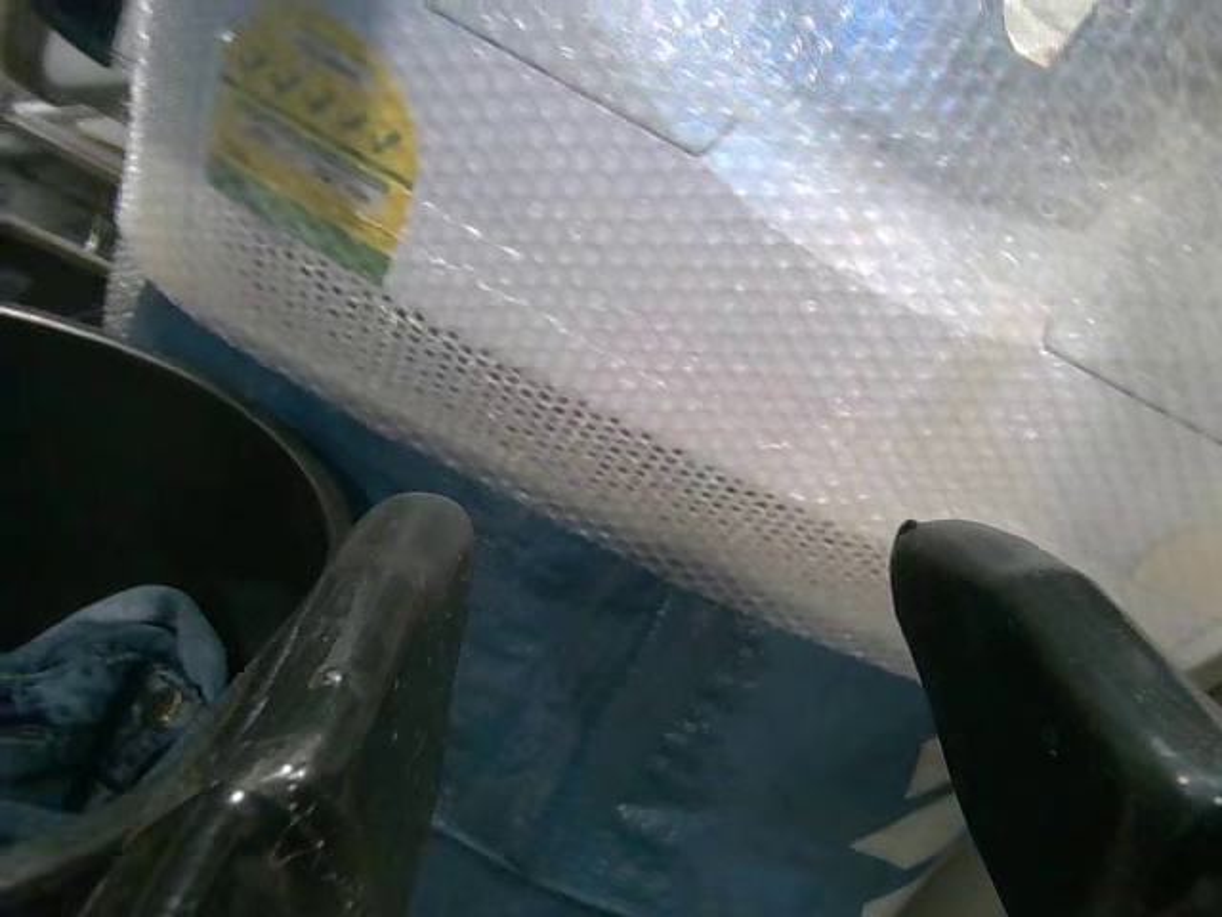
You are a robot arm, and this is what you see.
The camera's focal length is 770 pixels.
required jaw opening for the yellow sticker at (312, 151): 7.8cm
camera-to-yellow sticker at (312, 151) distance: 28.5cm
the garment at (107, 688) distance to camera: 32.1cm
